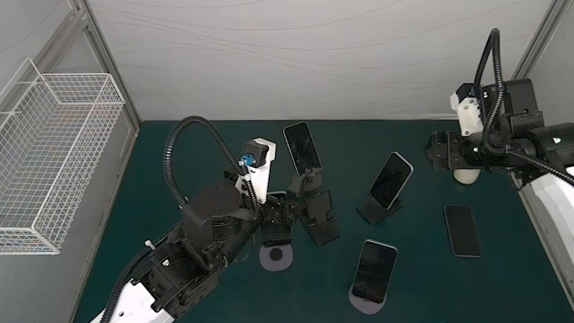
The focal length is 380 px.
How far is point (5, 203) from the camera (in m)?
0.664
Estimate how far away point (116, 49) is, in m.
1.056
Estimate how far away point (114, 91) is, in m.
0.797
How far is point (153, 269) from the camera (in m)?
0.481
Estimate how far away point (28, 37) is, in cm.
78.3
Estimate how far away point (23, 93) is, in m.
0.731
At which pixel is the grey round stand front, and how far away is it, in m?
(370, 307), 0.854 m
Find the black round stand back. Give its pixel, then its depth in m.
(309, 184), 1.092 m
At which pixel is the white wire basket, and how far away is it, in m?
(17, 180), 0.696 m
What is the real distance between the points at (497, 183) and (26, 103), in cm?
116.5
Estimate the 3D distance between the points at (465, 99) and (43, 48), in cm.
87.3
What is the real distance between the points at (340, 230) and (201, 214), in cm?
59.0
